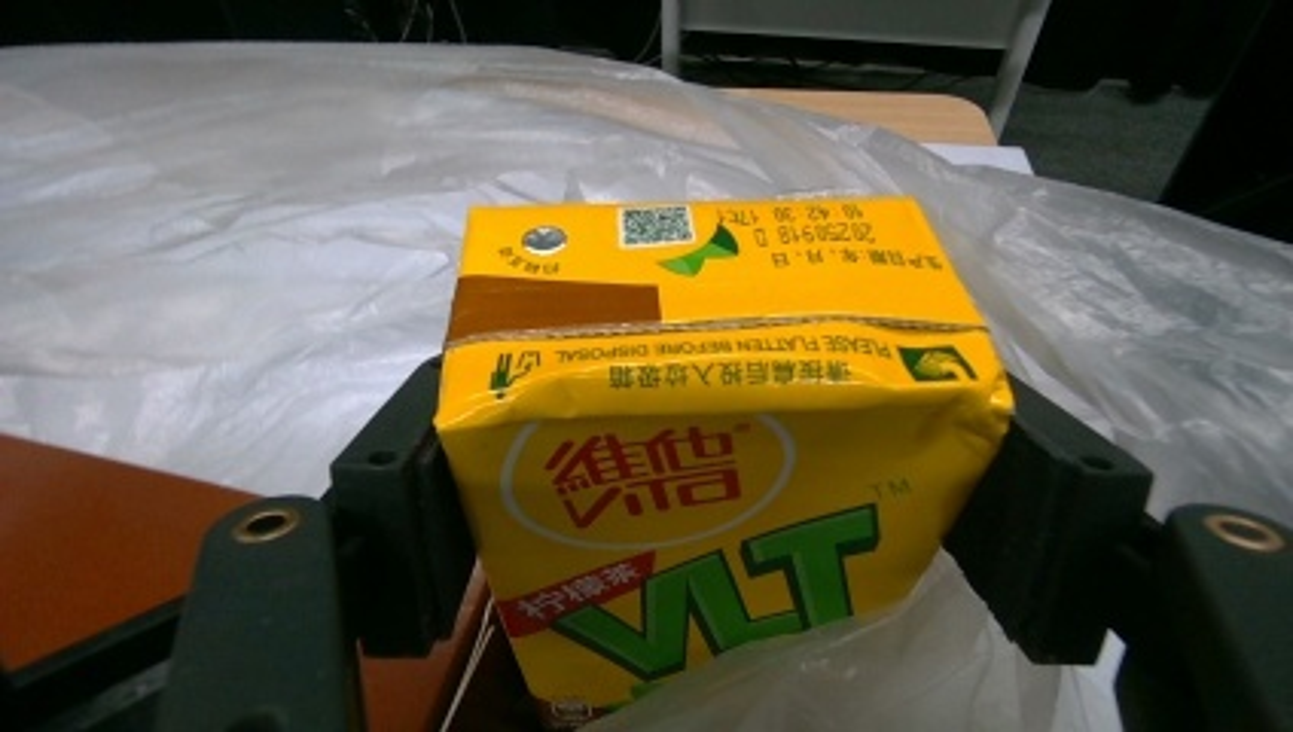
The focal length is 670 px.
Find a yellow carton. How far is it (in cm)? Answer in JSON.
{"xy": [724, 416], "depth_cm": 6.4}
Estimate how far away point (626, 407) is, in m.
0.062
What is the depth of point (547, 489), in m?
0.069
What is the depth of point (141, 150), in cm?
16.5
